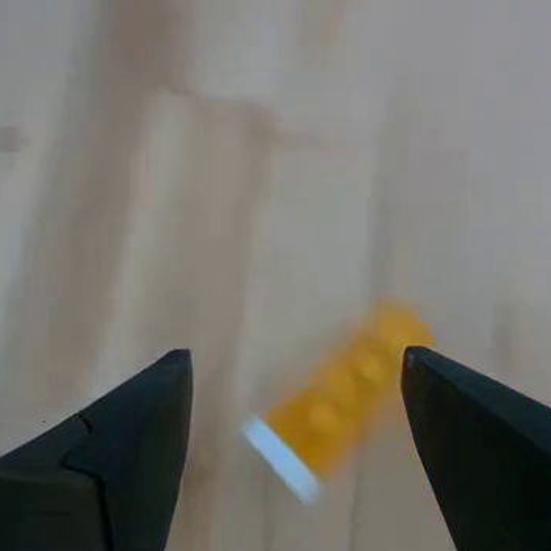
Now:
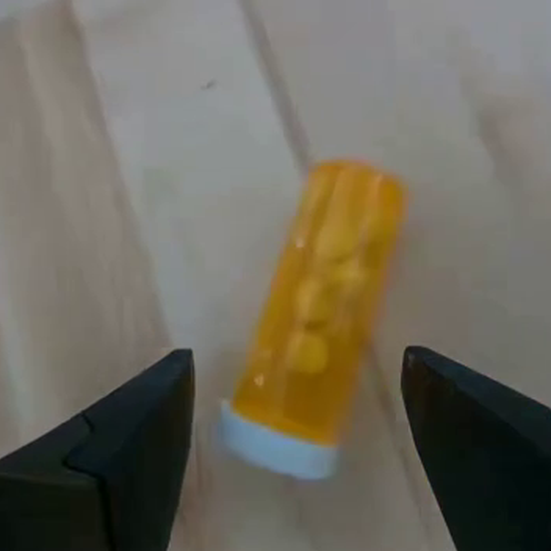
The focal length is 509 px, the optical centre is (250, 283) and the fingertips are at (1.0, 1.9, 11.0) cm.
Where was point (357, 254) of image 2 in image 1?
[383, 370]
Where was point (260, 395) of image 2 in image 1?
[286, 423]
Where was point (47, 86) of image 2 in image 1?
[233, 158]
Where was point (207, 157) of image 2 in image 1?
[311, 260]
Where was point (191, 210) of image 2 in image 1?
[284, 289]
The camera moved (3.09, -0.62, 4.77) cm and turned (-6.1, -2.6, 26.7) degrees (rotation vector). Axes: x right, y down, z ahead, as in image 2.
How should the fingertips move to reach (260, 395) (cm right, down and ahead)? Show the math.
Match in image 1: (286, 423)
Lens distortion: small
With the camera's turn undone = (286, 423) rotated by (6.1, 2.6, -26.7) degrees = (354, 333)
Shift in x = 354 − 260 = 94 px
Pixels from centre = 354 − 250 = 104 px
Depth = (focal length × move right − pixels from centre × move ahead) / shift = (509 × 3.09 − 104 × 4.77) / 94 = (1572.81 − 496.08) / 94 = 1076.73 / 94 = 11.5 cm
Right of the camera = (x − centre x) × depth / focal length = (260 − 250) × 11.5 / 509 = 0.2 cm
Down from the camera = (y − centre y) × depth / focal length = (395 − 283) × 11.5 / 509 = 2.5 cm
Offset = (right, down, depth) − fingertips = (0.2, 2.5, 11.5) − (1.0, 1.9, 11.0) = (-0.8, 0.6, 0.5) cm
Between the fingers? yes
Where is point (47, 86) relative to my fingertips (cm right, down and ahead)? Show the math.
Match in image 1: (233, 158)
Lens distortion: small
With the camera's turn undone = (233, 158) rotated by (6.1, 2.6, -26.7) degrees = (187, 118)
Shift in x = 187 − 47 = 140 px
Pixels from centre = 187 − 250 = -63 px
Depth = (focal length × move right − pixels from centre × move ahead) / shift = (509 × 3.09 − (-63) × 4.77) / 140 = (1572.81 − (-300.51)) / 140 = 1873.32 / 140 = 13.4 cm
Right of the camera = (x − centre x) × depth / focal length = (47 − 250) × 13.4 / 509 = -5.3 cm
Down from the camera = (y − centre y) × depth / focal length = (86 − 283) × 13.4 / 509 = -5.2 cm
Offset = (right, down, depth) − fingertips = (-5.3, -5.2, 13.4) − (1.0, 1.9, 11.0) = (-6.3, -7.1, 2.4) cm
Between the fingers? no
